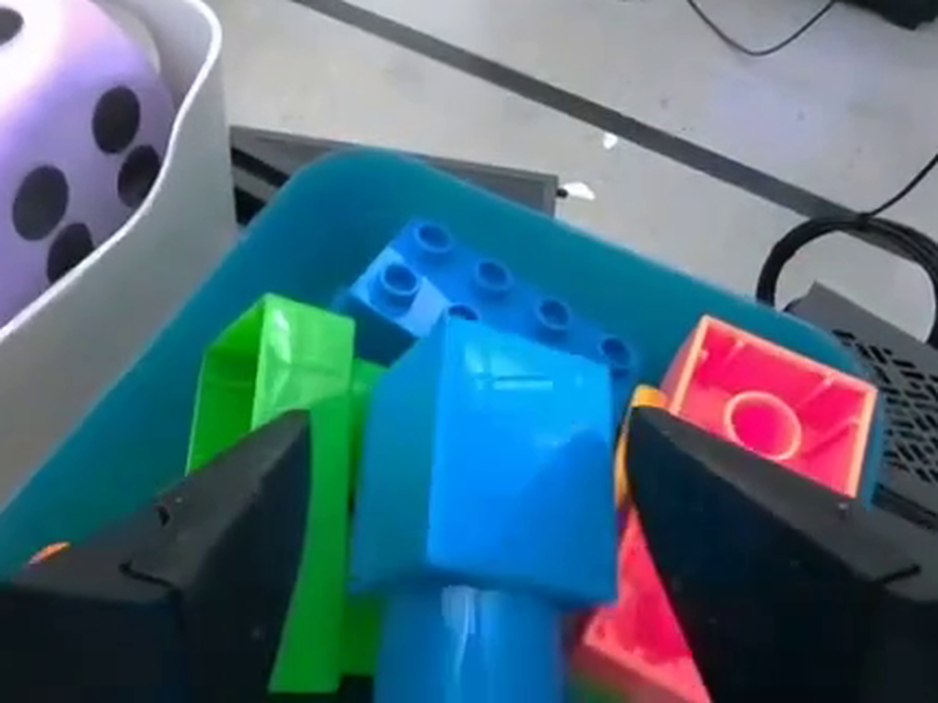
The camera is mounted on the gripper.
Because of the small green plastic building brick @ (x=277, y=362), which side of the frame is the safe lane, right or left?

right

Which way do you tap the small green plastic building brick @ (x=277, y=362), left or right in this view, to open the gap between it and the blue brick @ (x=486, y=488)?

left

